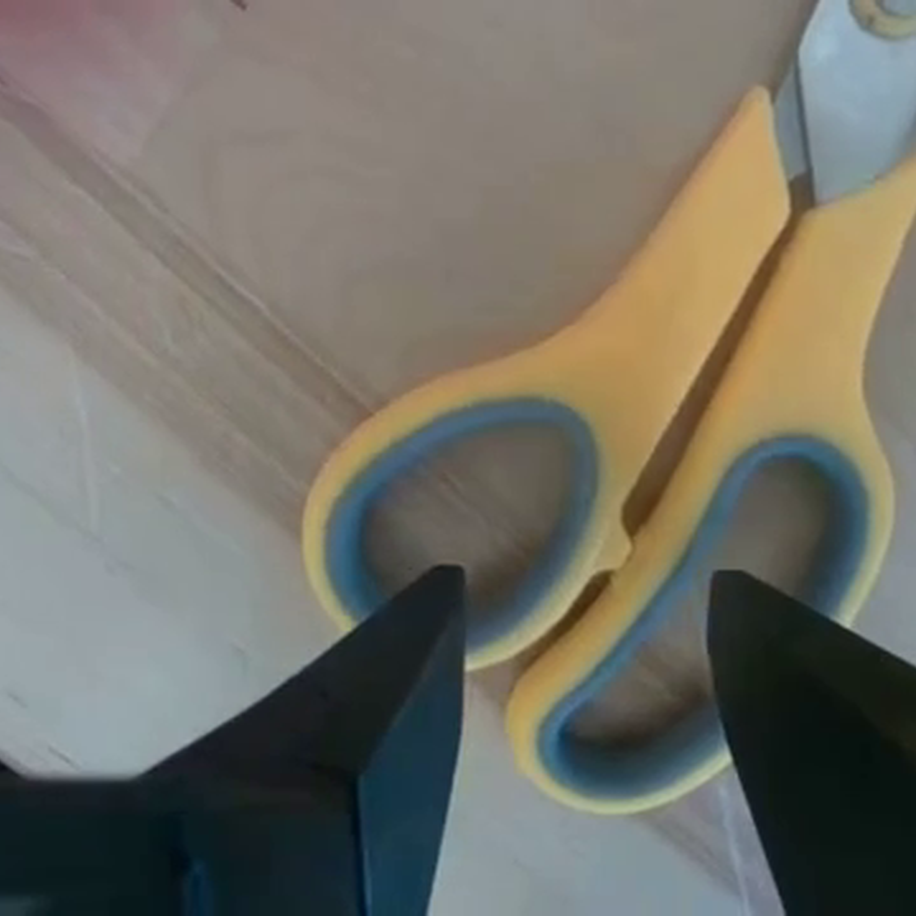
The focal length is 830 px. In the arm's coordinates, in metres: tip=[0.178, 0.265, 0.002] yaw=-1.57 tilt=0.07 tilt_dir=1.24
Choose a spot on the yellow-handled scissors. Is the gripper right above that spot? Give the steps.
Yellow-handled scissors: pixel (601, 380)
Spot straight below the gripper: (588, 588)
Gap right in the image ~ 0.000 m
Gap up in the image ~ 0.028 m
Image right, in the arm's axes = (cos(yaw), sin(yaw)) = (cos(-1.57), sin(-1.57)) = (0.001, -1.000)
Image up, in the arm's axes = (-sin(yaw), cos(yaw)) = (1.000, 0.001)
Move = gap right * image right + gap up * image up = 0.000 * (0.001, -1.000) + 0.028 * (1.000, 0.001) = (0.028, 0.000) m
Target = tip + move = (0.178, 0.265) + (0.028, 0.000) = (0.206, 0.265) m
Distance to move = sqrt(0.028**2 + 0.000**2) = 0.028 m
Lined up (within 0.02 m)? 0.028 >= 0.02, so no
